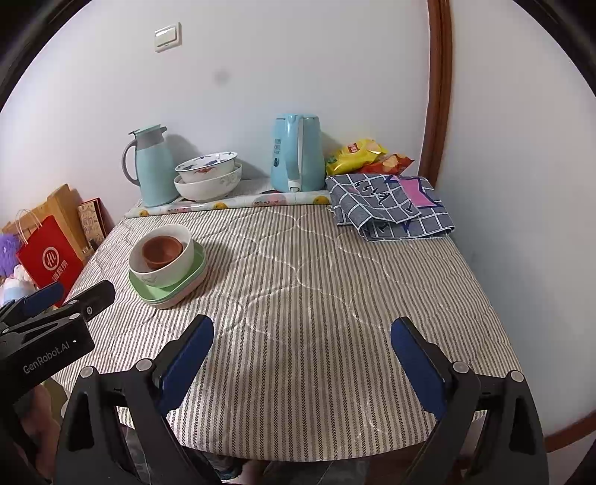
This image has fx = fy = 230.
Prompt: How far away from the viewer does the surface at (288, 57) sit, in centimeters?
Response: 45.7

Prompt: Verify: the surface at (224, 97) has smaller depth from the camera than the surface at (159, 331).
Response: no

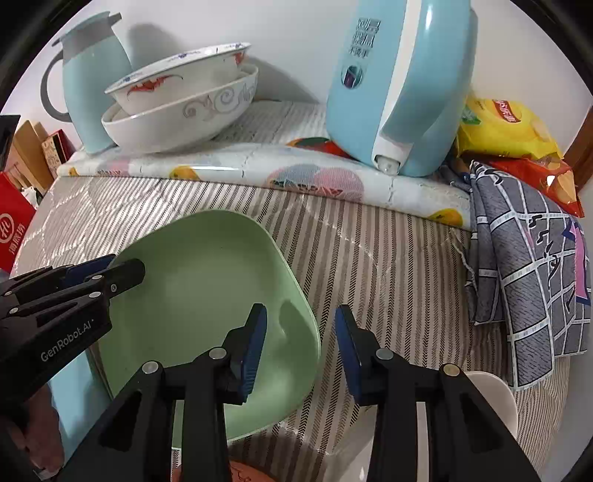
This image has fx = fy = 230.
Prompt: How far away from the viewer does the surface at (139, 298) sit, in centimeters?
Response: 13.5

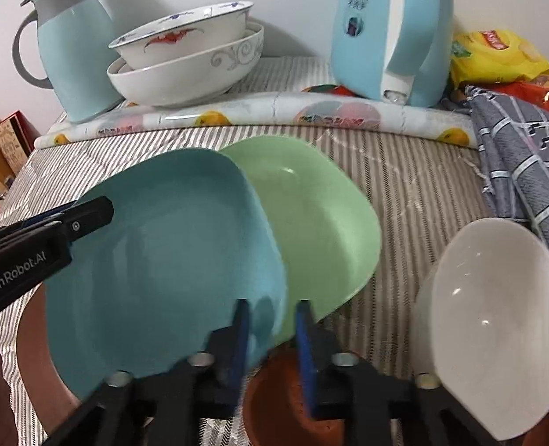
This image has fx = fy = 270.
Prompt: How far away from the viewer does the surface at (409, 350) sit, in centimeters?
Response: 14.0

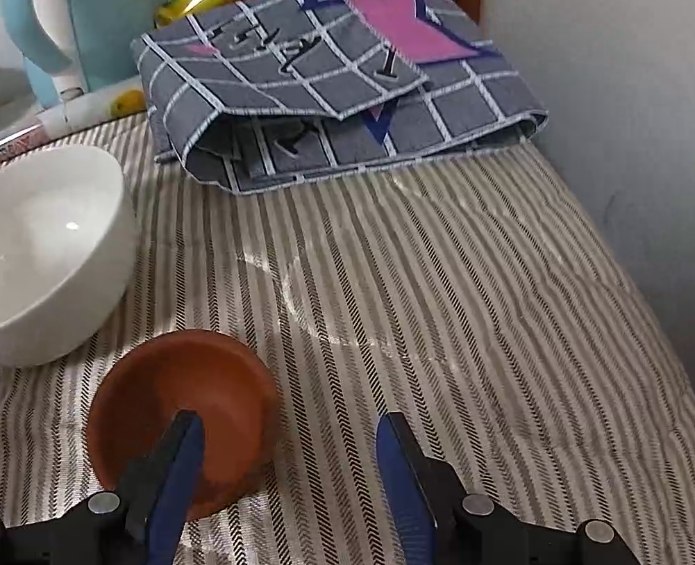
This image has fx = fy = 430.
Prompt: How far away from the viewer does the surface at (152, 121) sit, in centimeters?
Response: 26.0

